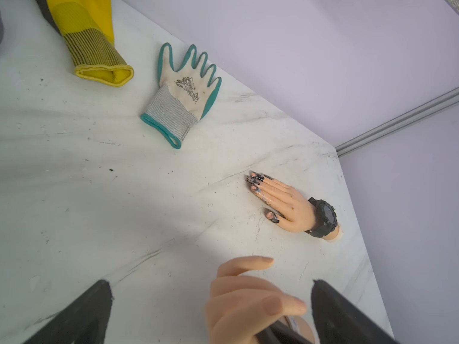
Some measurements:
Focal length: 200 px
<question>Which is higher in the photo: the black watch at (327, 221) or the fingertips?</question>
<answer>the black watch at (327, 221)</answer>
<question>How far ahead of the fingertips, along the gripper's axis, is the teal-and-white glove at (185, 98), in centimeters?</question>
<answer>29.8 cm</answer>
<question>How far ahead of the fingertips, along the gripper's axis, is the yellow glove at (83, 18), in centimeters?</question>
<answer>24.9 cm</answer>
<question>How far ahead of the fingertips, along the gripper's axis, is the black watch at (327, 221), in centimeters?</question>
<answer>25.0 cm</answer>
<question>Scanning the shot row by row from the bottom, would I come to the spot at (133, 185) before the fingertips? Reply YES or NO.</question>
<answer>NO</answer>
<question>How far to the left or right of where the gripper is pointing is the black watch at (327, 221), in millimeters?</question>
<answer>right 220 mm</answer>
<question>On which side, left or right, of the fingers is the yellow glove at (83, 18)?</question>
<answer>left</answer>
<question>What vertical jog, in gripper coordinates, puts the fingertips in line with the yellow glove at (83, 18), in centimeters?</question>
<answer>up 14.1 cm</answer>
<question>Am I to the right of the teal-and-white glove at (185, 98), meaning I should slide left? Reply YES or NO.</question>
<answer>YES</answer>
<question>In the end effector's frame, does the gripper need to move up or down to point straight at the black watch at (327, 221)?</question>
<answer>down</answer>
